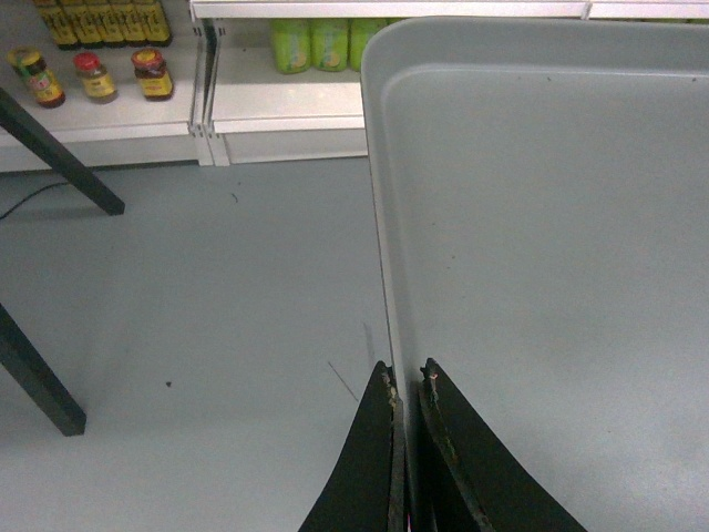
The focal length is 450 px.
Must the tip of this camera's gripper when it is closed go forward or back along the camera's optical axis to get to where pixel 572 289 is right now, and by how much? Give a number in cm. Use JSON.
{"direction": "forward", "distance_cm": 2.2}

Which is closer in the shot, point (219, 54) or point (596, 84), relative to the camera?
point (596, 84)

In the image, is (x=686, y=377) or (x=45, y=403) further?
(x=45, y=403)

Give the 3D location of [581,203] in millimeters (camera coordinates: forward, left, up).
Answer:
(141, -69, 23)

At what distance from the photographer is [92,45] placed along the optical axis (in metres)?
1.265

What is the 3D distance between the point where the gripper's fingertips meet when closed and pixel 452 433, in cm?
2.6

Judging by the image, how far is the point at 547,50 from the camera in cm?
17.1

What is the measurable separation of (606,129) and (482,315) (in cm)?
9.6

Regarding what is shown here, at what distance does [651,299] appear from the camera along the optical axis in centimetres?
12.2

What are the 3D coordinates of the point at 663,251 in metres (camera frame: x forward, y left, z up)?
(0.132, -0.089, 0.007)

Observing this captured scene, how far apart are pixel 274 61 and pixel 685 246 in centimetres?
134.4

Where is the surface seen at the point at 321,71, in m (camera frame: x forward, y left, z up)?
(1.263, 0.115, 0.577)

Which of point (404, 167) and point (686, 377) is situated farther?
point (404, 167)

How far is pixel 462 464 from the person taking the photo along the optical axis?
7.0cm

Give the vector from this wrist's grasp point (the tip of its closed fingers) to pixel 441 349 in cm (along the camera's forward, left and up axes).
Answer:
(1.2, -1.1, 0.4)

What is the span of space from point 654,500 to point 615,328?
41 mm

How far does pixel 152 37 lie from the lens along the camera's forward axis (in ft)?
4.177

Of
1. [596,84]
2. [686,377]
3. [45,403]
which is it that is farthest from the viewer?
[45,403]

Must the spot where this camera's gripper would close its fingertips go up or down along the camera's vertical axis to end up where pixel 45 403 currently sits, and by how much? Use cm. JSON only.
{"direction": "down", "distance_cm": 20.9}

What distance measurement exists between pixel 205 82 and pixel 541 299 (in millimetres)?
1324

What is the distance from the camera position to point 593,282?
12.4cm

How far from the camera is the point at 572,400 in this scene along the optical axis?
0.348 feet

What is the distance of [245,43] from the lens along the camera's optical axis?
52.12 inches

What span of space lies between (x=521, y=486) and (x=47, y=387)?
0.935m

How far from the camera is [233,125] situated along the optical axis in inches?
45.05

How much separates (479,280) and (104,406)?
0.999 m

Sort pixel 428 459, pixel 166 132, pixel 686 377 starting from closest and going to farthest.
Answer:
pixel 428 459 → pixel 686 377 → pixel 166 132
